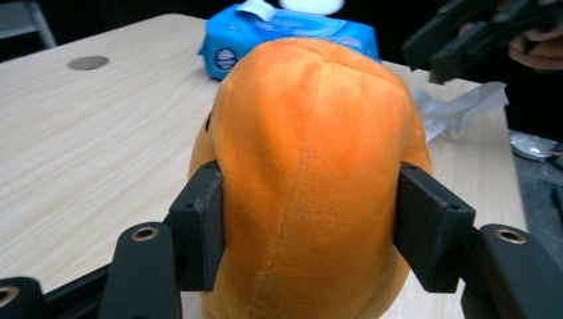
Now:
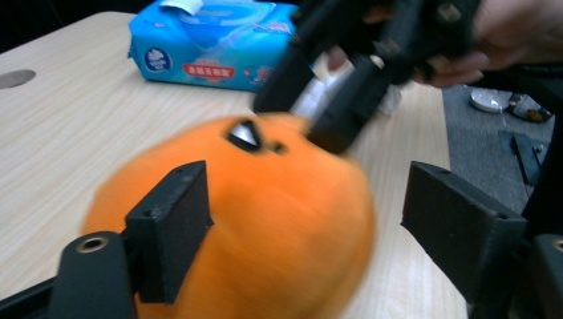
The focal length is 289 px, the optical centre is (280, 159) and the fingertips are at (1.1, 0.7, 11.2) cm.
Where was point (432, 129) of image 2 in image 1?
[498, 162]
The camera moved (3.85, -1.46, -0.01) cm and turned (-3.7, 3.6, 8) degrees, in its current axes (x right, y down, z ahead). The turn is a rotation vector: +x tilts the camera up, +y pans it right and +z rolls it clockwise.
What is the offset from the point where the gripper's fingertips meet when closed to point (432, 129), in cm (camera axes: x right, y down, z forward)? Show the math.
Same point in image 1: (498, 162)
Lens distortion: small
Without the rotation = (498, 162) rotated by (3.7, -3.6, -8) degrees = (469, 116)
Parallax in x = 469 - 432 = 37 px
Pixels from centre = 469 - 280 = 189 px
Depth = (focal length * move right - pixels from centre * move ahead) / parallax = (289 * 3.85 - 189 * (-0.01)) / 37 = (1112.65 - (-1.89)) / 37 = 1114.54 / 37 = 30.1 cm
Right of the camera = (x - centre x) * depth / focal length = (432 - 280) * 30.1 / 289 = 15.8 cm
Down from the camera = (y - centre y) * depth / focal length = (129 - 159) * 30.1 / 289 = -3.1 cm
From the fingertips = (right, down, depth) - fingertips = (15.8, -3.1, 30.1) - (1.1, 0.7, 11.2) = (14.7, -3.8, 18.9) cm
If I closed now, would that point be between the fingertips? no
